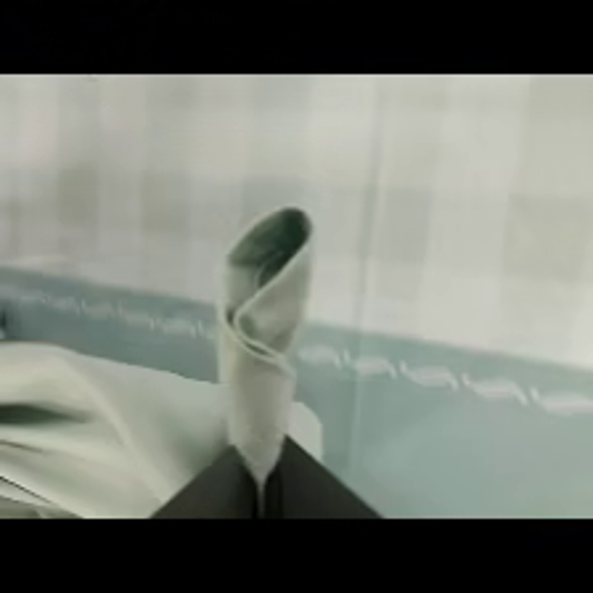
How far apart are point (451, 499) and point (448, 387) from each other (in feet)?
0.202

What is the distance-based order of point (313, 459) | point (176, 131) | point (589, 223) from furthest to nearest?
1. point (176, 131)
2. point (589, 223)
3. point (313, 459)

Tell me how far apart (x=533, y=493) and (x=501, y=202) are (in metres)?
0.150

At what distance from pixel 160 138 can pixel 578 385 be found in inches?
11.31

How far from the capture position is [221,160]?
38.1cm

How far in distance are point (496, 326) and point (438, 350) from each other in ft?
0.106

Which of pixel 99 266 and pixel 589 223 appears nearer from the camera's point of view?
pixel 589 223

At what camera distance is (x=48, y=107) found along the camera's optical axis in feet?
1.442

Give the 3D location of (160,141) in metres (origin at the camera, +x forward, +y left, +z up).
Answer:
(0.400, 0.064, 0.124)

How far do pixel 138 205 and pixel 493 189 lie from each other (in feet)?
0.744

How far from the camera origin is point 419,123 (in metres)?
0.324

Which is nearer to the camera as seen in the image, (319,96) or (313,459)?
(313,459)

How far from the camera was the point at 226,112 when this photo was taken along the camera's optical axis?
0.375 meters

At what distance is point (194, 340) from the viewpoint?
15.92 inches

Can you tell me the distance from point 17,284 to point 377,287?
29.0 centimetres

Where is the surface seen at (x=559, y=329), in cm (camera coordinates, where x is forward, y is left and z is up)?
(30.0, -14.9, 0.0)

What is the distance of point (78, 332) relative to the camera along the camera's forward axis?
45.3 cm

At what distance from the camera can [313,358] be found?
1.198ft

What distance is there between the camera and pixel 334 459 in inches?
14.37

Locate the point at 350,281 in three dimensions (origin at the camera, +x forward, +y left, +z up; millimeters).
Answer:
(350, -54, 28)

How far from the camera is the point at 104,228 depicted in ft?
1.412

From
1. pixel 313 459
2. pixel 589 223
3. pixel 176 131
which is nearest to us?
pixel 313 459
